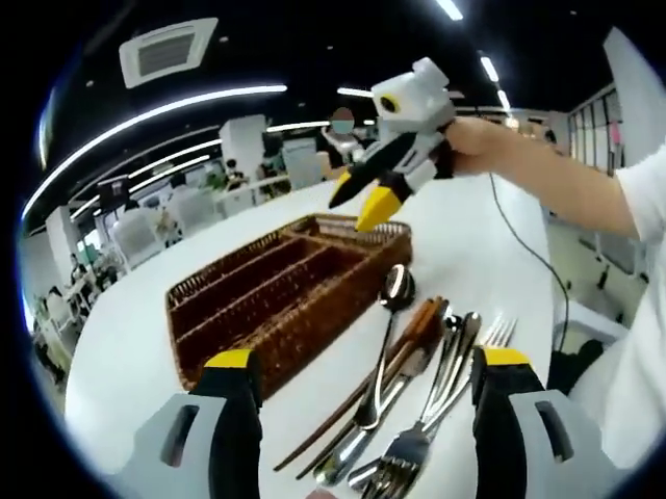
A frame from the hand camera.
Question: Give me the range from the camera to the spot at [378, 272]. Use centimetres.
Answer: 26.3

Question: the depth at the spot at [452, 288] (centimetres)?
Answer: 25.4

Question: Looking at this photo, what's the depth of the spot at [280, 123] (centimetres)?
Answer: 328.5

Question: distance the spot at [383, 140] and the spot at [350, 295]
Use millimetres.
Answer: 191

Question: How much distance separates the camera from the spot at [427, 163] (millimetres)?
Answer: 181

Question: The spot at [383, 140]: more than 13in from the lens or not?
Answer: no

